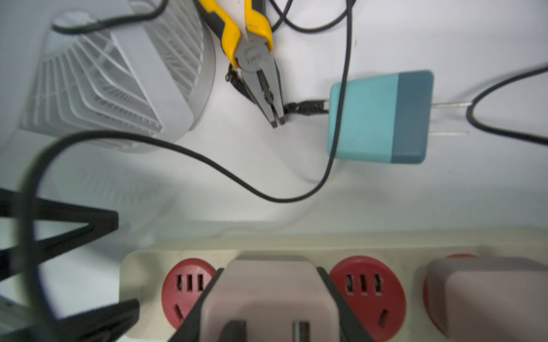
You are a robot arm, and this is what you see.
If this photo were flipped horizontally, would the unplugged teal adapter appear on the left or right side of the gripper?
left

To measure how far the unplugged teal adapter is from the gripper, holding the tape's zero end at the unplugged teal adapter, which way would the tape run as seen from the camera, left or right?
left

